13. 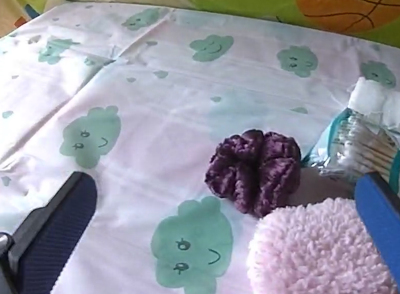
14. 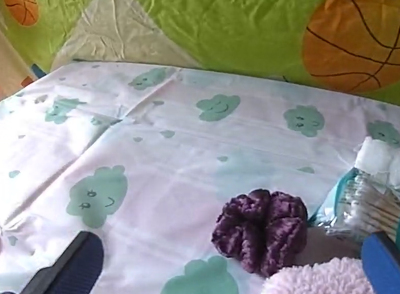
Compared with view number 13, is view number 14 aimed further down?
no
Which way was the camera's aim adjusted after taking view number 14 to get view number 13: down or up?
down
